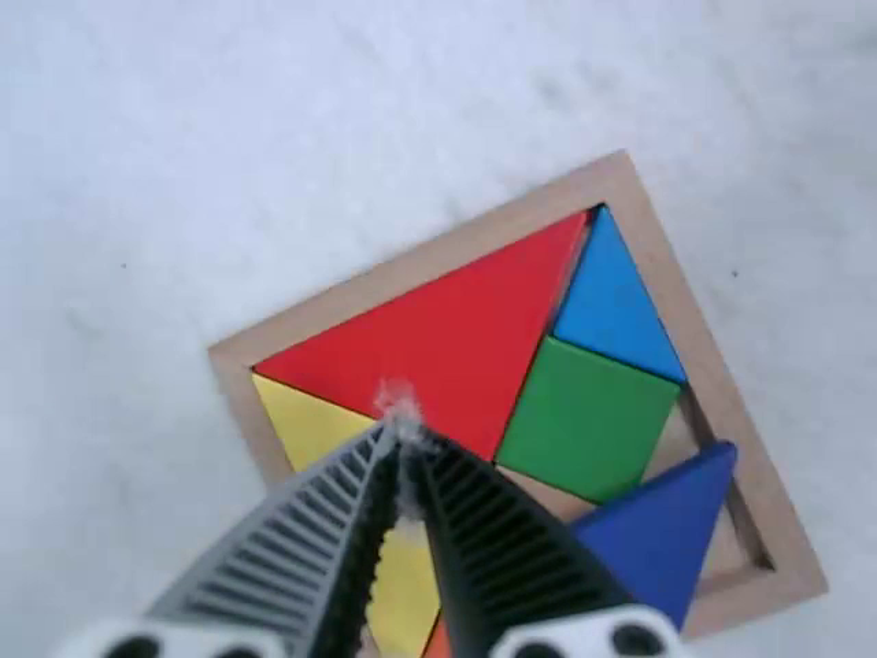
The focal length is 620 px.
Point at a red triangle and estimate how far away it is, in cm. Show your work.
Position in the image: (458, 336)
Endpoints: (418, 288), (494, 451)
Apparent size = √((494 − 418)² + (451 − 288)²) = 180 px
Physical size ≈ 4.5 cm
Depth = focal length × physical size / apparent size = 620 × 4.5 / 180 = 15.5 cm
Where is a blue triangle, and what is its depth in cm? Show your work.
Position in the image: (650, 535)
Endpoints: (607, 504), (710, 537)
Apparent size = √((710 − 607)² + (537 − 504)²) = 108 px
Physical size ≈ 2.6 cm
Depth = focal length × physical size / apparent size = 620 × 2.6 / 108 = 14.9 cm
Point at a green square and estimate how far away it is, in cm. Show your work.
Position in the image: (589, 417)
Endpoints: (520, 398), (653, 449)
Apparent size = √((653 − 520)² + (449 − 398)²) = 142 px
Physical size ≈ 3.4 cm
Depth = focal length × physical size / apparent size = 620 × 3.4 / 142 = 14.8 cm
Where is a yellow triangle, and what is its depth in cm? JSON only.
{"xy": [311, 425], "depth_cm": 16.3}
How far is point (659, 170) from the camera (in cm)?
15.5
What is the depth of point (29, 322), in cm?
18.2
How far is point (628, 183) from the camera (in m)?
0.15
